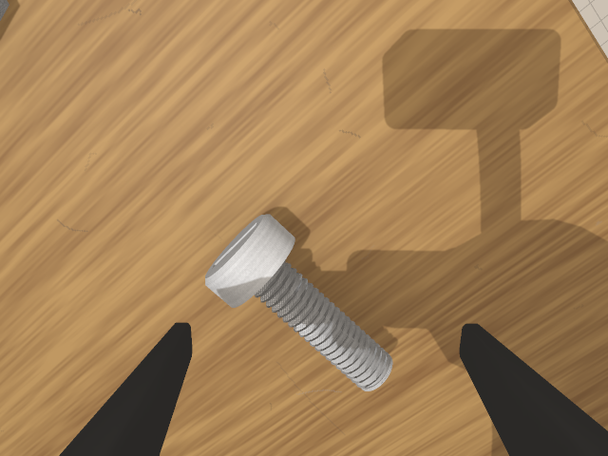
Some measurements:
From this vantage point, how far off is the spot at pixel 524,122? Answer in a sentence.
The spot at pixel 524,122 sits 180 mm from the camera.
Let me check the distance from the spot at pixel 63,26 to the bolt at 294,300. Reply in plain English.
Straight-line distance, the spot at pixel 63,26 to the bolt at 294,300: 139 mm.
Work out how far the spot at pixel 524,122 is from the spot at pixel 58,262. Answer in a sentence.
A straight line from the spot at pixel 524,122 to the spot at pixel 58,262 would be 210 mm long.
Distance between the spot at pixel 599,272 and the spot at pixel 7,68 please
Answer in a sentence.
The distance from the spot at pixel 599,272 to the spot at pixel 7,68 is 265 mm.
